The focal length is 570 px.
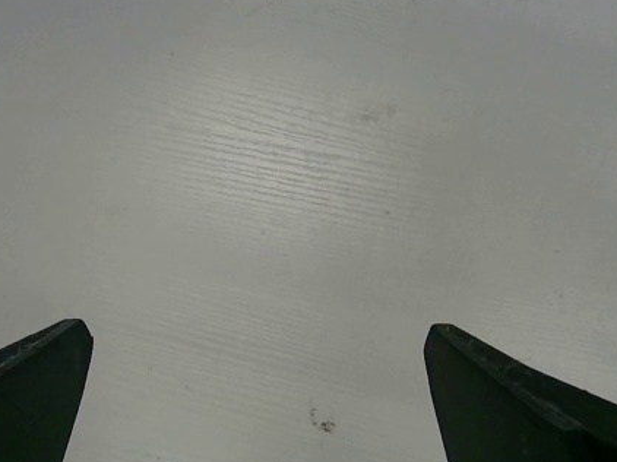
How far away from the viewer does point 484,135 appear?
351 millimetres

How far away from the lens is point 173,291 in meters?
0.331

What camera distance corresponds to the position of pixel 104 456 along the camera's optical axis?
0.314 metres

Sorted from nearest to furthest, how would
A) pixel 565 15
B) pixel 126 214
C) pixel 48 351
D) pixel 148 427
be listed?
pixel 48 351 → pixel 148 427 → pixel 126 214 → pixel 565 15

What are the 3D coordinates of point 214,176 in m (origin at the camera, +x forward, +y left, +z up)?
(0.344, 0.057, 0.033)

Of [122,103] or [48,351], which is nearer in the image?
[48,351]

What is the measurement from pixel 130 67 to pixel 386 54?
158mm

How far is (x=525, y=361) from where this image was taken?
32.9 cm

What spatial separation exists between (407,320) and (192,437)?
0.462 feet

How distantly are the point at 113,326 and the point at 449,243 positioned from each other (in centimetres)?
20.3

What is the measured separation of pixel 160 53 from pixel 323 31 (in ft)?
0.335

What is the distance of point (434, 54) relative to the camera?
359 mm

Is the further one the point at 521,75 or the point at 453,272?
the point at 521,75

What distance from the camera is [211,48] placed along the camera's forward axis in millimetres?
357

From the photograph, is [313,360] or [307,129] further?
[307,129]

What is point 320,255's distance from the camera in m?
0.337

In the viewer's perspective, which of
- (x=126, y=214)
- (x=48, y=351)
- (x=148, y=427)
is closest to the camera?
(x=48, y=351)

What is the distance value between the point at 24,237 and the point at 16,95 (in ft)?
0.295

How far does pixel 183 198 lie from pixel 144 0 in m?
0.130

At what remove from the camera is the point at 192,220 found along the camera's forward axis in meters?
0.339

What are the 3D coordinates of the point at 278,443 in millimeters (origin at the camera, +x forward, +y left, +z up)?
(318, 17, -121)

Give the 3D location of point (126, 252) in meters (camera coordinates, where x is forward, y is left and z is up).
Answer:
(0.335, 0.108, -0.013)

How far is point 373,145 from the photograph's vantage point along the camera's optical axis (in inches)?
13.73
